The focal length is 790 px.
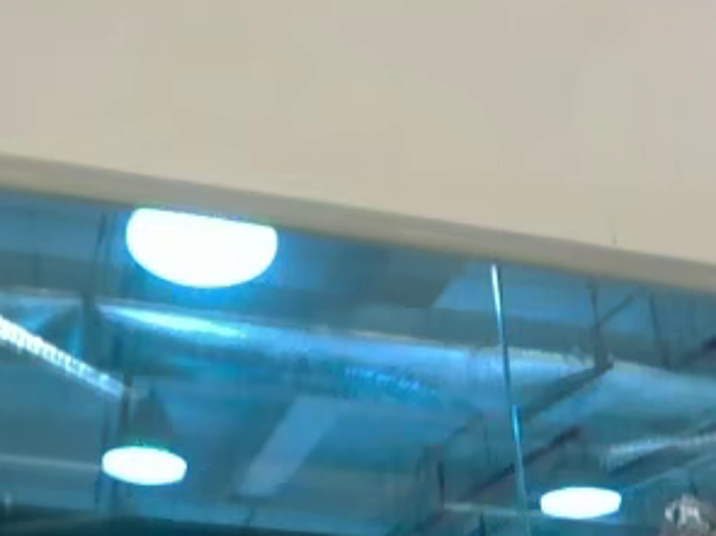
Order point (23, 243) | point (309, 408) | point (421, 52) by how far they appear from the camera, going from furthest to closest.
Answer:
point (309, 408), point (23, 243), point (421, 52)

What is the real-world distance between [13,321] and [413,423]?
1.173m

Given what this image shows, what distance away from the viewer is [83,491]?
2342 millimetres

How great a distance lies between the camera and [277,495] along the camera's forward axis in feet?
8.229

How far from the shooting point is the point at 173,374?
6.898 ft

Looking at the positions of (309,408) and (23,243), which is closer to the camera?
(23,243)

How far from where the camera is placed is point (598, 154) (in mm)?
1253

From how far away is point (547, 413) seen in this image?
7.812 feet

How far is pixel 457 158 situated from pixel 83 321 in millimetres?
1170

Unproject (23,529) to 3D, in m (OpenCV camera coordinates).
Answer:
(-1.006, 0.790, 2.227)

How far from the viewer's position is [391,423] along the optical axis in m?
2.341

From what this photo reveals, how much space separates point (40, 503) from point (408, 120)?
1.813 m

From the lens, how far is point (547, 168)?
1.238 meters

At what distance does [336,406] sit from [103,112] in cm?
138.2

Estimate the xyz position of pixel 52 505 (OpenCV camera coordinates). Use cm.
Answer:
(-94.9, 74.1, 231.8)

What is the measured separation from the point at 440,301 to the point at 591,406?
634mm

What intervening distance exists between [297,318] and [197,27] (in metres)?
1.065

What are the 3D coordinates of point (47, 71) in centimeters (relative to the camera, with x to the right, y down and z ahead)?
(-42.2, -26.8, 103.1)

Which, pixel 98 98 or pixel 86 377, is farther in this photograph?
pixel 86 377

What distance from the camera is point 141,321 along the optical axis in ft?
6.472

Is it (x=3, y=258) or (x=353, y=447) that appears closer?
(x=3, y=258)

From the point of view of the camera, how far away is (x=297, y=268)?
1921mm

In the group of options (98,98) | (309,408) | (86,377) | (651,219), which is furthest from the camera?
(309,408)
